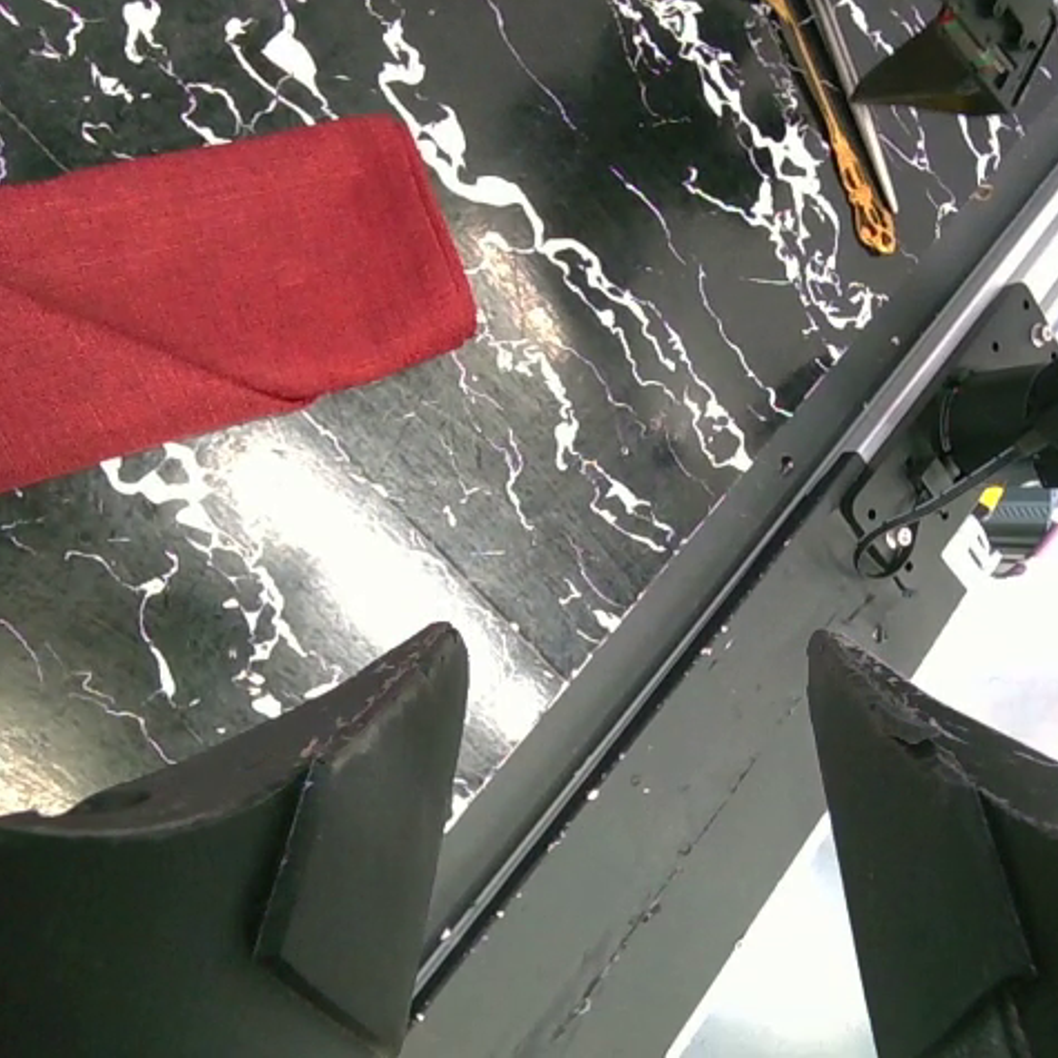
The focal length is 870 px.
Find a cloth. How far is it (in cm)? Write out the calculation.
Pixel: (143, 301)
Endpoints: (138, 161), (212, 428)
Size in the image = sqrt((212 - 138)^2 + (428 - 161)^2) = 277 px
Real size ≈ 9.0 cm
Distance = focal length * real size / size in the image = 870 * 9.0 / 277 = 28.3 cm
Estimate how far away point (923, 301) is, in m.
0.49
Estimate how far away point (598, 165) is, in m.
0.39
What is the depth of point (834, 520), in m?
0.46
